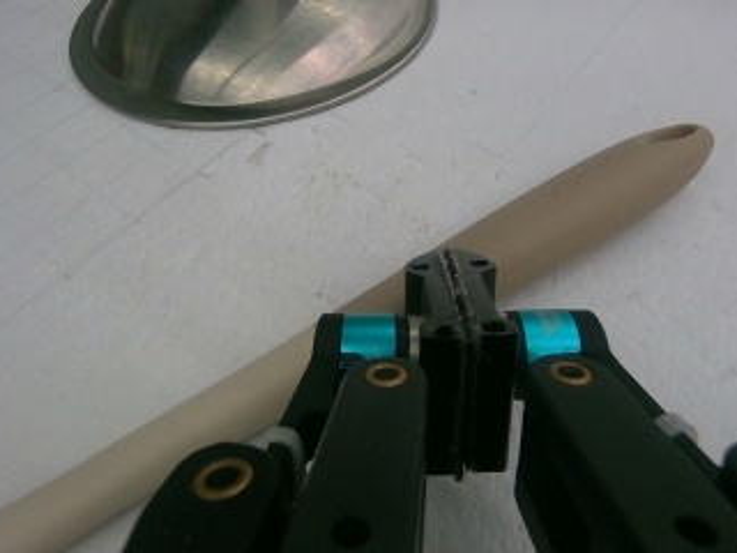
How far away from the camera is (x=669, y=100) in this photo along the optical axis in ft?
0.523

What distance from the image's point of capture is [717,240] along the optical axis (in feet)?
0.416

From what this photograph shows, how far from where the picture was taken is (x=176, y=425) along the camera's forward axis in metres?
0.094

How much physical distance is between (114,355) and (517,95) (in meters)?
0.145

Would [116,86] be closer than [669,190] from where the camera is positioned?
No

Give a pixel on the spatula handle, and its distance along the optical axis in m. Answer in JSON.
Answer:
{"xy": [576, 201], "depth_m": 0.110}

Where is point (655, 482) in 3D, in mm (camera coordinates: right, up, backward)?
(28, -20, -48)

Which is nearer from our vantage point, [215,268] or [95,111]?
[215,268]

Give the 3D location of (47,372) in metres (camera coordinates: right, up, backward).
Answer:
(-0.076, -0.023, -0.121)

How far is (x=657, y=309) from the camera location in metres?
0.117

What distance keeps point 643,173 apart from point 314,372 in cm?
8.9

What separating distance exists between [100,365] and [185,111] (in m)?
0.091

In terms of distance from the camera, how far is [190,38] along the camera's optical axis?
0.623ft

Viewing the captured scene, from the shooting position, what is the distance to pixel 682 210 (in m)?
0.134

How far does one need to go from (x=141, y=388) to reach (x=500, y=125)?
0.128 metres

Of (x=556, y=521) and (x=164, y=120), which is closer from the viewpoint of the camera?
(x=556, y=521)

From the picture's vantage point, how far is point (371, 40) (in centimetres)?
18.6

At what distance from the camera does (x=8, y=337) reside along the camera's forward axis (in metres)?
0.128
